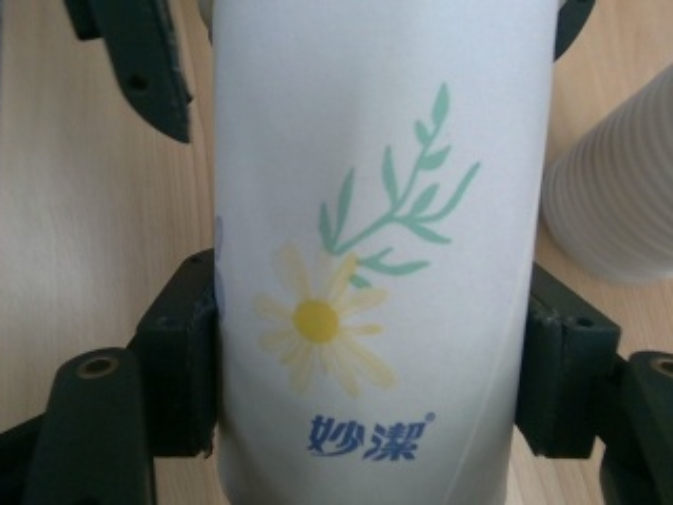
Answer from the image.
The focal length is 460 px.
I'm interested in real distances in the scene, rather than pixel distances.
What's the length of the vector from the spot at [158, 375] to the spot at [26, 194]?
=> ~16.5 cm
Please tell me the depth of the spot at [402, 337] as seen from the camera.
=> ~6.4 cm
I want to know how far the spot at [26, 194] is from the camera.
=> ~18.8 cm
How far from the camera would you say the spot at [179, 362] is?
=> ~6.9 cm
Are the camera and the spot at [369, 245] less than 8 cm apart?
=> yes
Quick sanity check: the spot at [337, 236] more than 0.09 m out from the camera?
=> no
